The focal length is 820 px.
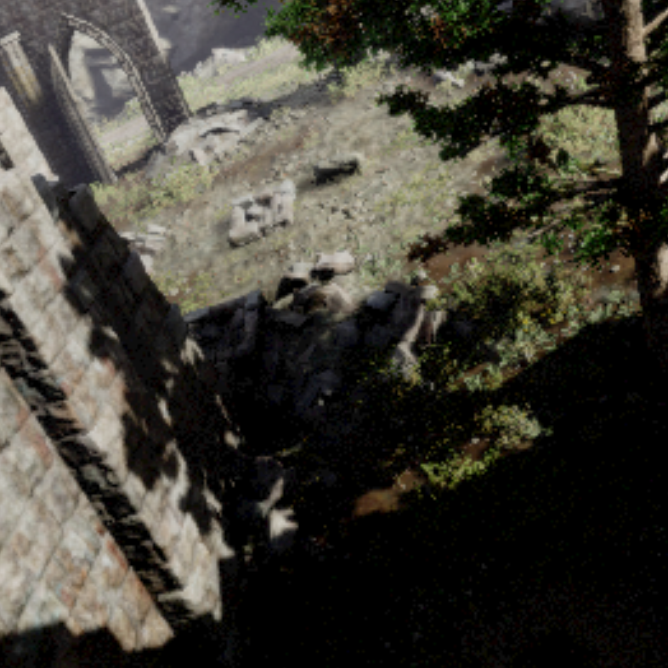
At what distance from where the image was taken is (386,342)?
11813 millimetres

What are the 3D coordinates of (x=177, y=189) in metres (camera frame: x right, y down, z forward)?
(-3.93, -3.42, 19.85)

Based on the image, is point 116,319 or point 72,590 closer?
point 72,590

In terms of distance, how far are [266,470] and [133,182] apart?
13.4 m

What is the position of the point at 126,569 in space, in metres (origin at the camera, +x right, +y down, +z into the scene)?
(-2.00, 2.25, 7.37)

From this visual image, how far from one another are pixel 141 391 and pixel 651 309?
18.2ft

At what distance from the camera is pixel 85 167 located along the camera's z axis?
2304cm

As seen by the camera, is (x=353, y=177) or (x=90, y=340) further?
(x=353, y=177)

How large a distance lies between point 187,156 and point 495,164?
883cm

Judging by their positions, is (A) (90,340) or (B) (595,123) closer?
(A) (90,340)

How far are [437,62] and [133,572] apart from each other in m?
5.82

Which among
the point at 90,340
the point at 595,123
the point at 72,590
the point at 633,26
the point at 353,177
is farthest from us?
the point at 353,177

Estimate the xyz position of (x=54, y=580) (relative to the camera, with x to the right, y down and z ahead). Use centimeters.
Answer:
(-229, 201, 623)

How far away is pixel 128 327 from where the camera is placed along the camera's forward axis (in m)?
8.96

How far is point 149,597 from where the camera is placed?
7637mm

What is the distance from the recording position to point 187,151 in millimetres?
20923

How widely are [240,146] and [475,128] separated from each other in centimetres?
1383

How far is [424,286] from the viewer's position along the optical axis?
42.1 ft

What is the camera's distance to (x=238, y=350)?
12.2 meters

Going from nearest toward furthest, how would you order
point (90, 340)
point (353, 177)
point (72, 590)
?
point (72, 590) → point (90, 340) → point (353, 177)

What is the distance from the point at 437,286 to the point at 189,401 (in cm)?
469

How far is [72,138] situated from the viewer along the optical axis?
74.4 feet

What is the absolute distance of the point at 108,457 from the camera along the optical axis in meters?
6.85
